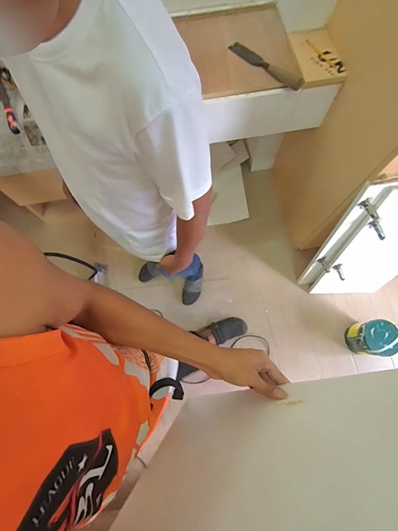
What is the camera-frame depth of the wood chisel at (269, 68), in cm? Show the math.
Edge pixels: (228, 46), (301, 86)
Physical size parallel to the image plane ≈ 29.9 cm
Apparent size = √((301 - 228)² + (86 - 46)²) = 83 px
Focal length ≈ 280 px
Distance = focal length · physical size / apparent size = 280 · 29.9 / 83 = 100.9 cm
